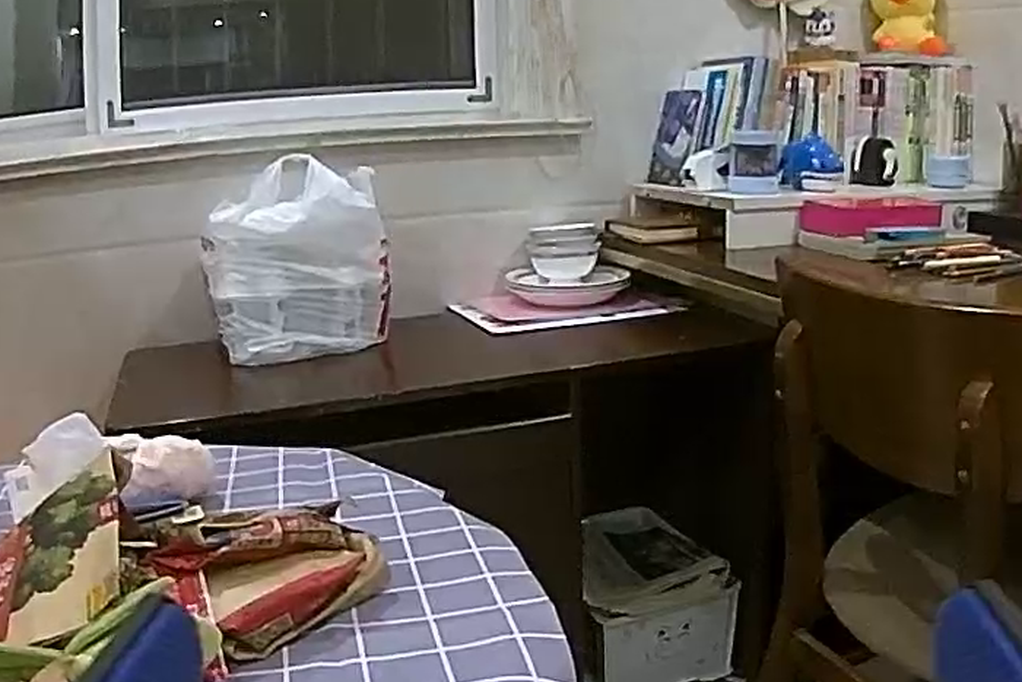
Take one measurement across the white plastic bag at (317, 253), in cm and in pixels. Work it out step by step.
True span ≈ 25.4 cm
Opposite edges: (205, 271), (384, 243)
Span in pixels = sqrt((384 - 205)^2 + (271 - 243)^2) = 181 px
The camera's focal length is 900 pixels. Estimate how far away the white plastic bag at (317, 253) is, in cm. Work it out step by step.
Distance = focal length * true span / span in pixels = 900 * 25.4 / 181 = 126.3 cm
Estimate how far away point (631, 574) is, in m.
1.385
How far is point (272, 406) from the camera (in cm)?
101.6
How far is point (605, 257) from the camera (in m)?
1.512
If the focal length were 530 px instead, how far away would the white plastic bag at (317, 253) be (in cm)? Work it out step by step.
Distance = focal length * true span / span in pixels = 530 * 25.4 / 181 = 74.4 cm
